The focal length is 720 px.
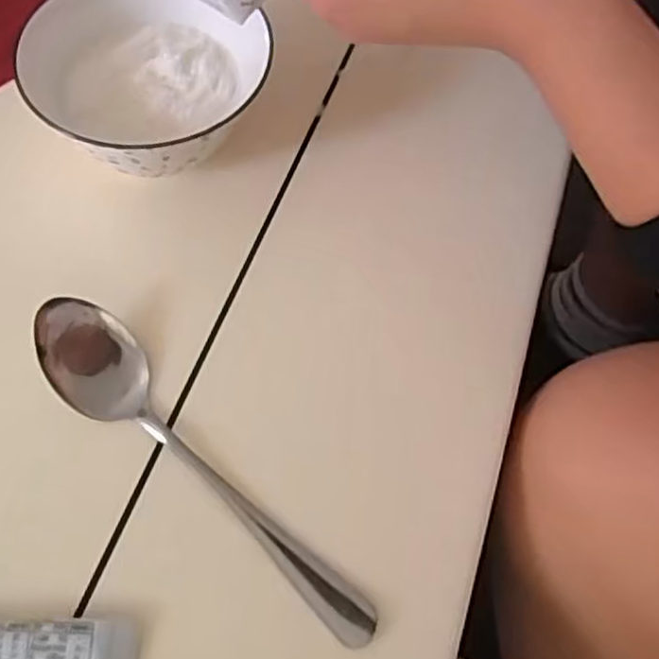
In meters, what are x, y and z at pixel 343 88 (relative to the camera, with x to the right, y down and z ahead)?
(0.007, -0.129, 0.372)

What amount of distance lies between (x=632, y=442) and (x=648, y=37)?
0.141m

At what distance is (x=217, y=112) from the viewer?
327 mm

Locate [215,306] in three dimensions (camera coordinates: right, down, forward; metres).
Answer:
(-0.054, -0.012, 0.332)

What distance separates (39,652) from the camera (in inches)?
10.30

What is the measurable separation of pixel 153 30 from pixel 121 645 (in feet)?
0.890

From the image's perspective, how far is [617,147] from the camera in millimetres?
248

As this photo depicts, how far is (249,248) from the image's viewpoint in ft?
1.130

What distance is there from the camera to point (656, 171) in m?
0.241

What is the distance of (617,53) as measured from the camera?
0.247 m

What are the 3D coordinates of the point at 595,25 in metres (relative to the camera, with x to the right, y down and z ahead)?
(0.088, -0.104, 0.245)

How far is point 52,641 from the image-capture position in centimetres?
26.3

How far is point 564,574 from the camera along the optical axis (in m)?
0.307

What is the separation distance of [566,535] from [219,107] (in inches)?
8.81

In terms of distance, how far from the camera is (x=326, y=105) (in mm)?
373
